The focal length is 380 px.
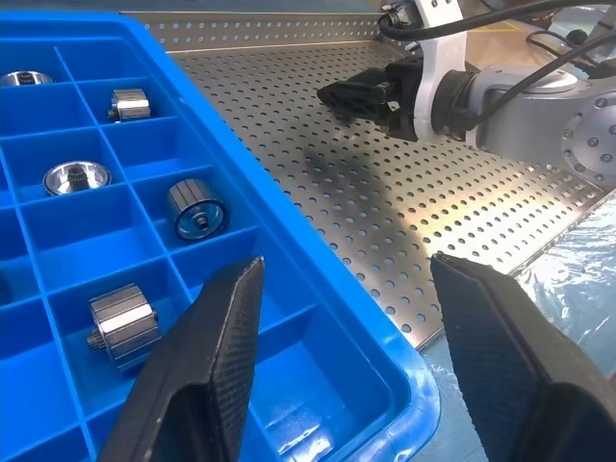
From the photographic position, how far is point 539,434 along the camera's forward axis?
6.5 centimetres

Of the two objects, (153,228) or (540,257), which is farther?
(540,257)

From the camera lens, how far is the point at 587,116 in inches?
8.58

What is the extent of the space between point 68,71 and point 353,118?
26.2cm

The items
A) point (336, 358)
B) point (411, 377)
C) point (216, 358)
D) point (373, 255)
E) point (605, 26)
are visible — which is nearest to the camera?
point (216, 358)

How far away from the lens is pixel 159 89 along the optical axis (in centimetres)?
27.4

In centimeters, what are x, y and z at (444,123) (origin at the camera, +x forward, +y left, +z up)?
(28.2, -10.2, 8.2)

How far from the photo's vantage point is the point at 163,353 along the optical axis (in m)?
0.066

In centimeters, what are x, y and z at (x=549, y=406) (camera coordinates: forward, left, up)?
(6.2, -4.0, -2.9)

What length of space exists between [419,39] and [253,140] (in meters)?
0.157

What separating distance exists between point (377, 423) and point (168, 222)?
0.504ft

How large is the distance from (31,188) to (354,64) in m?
0.423

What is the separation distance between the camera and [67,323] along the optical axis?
0.170m

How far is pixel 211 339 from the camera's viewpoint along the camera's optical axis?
0.220 feet

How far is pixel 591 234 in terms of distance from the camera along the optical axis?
0.350 m

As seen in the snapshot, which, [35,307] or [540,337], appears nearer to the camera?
[540,337]

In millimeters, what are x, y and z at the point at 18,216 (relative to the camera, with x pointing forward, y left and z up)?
(176, 137, 8)

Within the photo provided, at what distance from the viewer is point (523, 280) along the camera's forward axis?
28.4cm

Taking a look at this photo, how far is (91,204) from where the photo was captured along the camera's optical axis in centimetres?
20.2

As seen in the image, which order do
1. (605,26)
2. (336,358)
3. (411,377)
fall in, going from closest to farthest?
1. (411,377)
2. (336,358)
3. (605,26)

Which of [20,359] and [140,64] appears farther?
[140,64]

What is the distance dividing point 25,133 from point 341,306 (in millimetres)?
251

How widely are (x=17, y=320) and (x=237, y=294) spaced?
130mm
